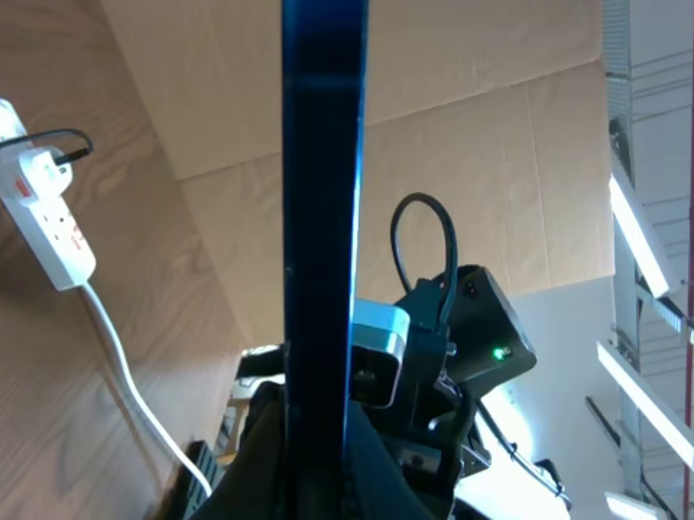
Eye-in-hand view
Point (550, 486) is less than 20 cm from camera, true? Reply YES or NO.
NO.
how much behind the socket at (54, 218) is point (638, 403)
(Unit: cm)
308.6 cm.
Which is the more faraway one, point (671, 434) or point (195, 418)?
Point (671, 434).
